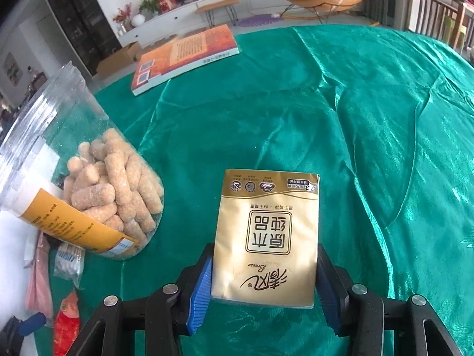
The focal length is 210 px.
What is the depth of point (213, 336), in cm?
12.7
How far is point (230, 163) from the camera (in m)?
0.193
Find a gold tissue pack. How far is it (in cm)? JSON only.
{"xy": [267, 237], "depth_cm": 10.4}
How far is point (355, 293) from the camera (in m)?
0.070
